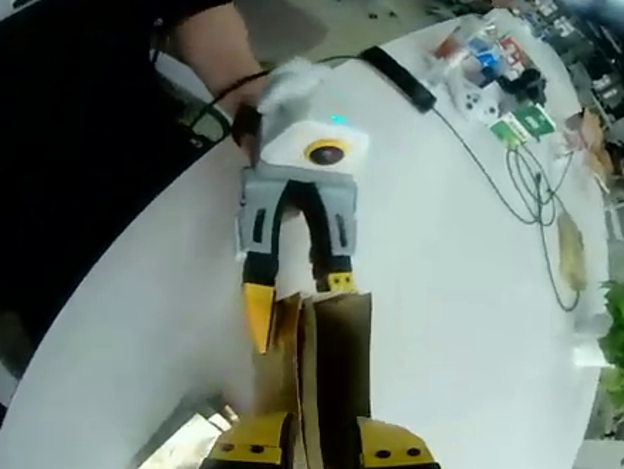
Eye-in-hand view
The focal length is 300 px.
Input: Please compare the brown mask box at pixel <324, 371> and the spot at <387, 260> and say which is nearer to the camera.
Output: the brown mask box at pixel <324, 371>
Input: Next: the spot at <435, 364> or the spot at <115, 414>, which is closer to the camera?
Output: the spot at <115, 414>
Input: I want to know how far the white table at pixel <431, 293> is from the camera. A rough figure will do.
Output: roughly 0.38 m
Input: How far into the scene is the spot at <360, 378>, counting from the camera? A rough figure will do.
Output: roughly 0.14 m
